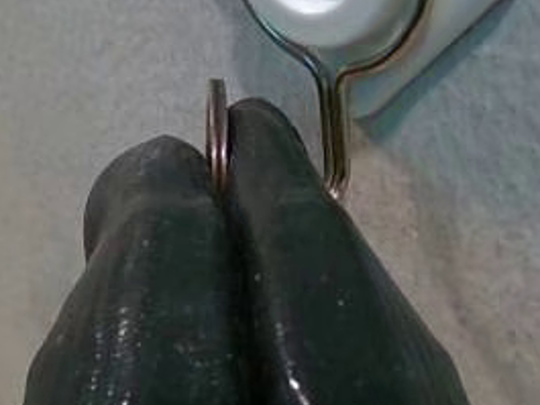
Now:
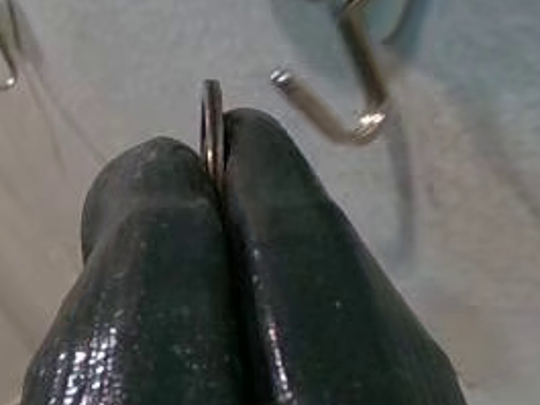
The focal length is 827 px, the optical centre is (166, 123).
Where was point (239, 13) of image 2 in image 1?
[188, 42]
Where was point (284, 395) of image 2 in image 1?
on the gripper
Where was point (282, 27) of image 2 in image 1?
[236, 71]
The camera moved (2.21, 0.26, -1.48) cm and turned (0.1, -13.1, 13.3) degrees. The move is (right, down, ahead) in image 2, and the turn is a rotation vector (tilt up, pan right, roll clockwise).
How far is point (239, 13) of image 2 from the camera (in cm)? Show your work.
Same point in image 1: (188, 42)
Lens distortion: small
Without the rotation = (188, 42) rotated by (-0.1, 13.1, -13.3) degrees = (360, 16)
Shift in x = 360 − 239 = 121 px
Pixels from centre = 360 − 166 = 194 px
Depth = (focal length × move right − pixels from centre × move ahead) / shift = (827 × 2.21 − 194 × (-1.48)) / 121 = (1827.67 − (-287.12)) / 121 = 2114.79 / 121 = 17.5 cm
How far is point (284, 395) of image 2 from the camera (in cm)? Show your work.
Same point in image 1: it moves with the camera, so can't triangulate
Depth ≈ 5.9 cm
